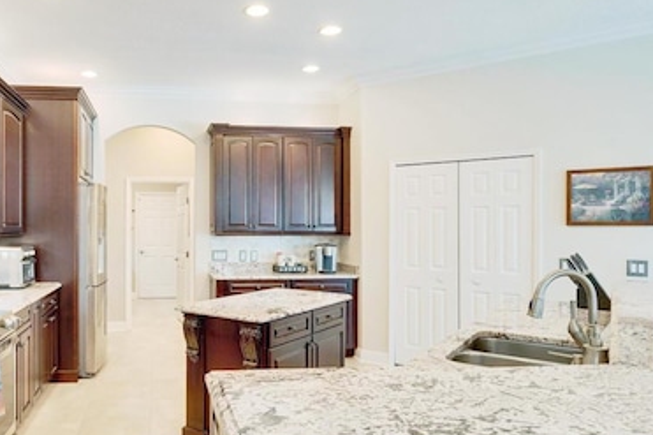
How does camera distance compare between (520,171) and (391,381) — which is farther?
(520,171)

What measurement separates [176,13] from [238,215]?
2355 millimetres

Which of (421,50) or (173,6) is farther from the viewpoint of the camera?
(421,50)

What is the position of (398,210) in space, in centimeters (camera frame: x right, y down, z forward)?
(67, -6, 518)

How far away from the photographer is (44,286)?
13.4 ft

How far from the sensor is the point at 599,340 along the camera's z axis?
1872 mm

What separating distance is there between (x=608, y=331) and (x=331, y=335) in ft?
6.78

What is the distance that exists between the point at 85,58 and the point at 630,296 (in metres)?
4.56

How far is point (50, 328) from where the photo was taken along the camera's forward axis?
413 cm

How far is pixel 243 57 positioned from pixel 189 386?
2929 millimetres

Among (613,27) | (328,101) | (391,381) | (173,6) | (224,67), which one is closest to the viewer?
(391,381)

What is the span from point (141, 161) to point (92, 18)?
13.9ft

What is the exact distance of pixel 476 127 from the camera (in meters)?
4.84

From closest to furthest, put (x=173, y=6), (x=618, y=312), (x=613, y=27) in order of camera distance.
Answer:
1. (x=618, y=312)
2. (x=173, y=6)
3. (x=613, y=27)

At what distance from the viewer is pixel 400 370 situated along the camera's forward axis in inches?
50.8

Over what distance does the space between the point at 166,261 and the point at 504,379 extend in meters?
9.23

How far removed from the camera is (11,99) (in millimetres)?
4023

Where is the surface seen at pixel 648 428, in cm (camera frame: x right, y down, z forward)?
(55, 37, 96)

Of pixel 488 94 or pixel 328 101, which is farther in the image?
pixel 328 101

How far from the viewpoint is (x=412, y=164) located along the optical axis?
512cm

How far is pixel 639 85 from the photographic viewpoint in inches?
168

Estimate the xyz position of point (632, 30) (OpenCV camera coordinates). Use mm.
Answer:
(2259, -1385, 4250)

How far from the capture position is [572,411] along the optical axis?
40.5 inches
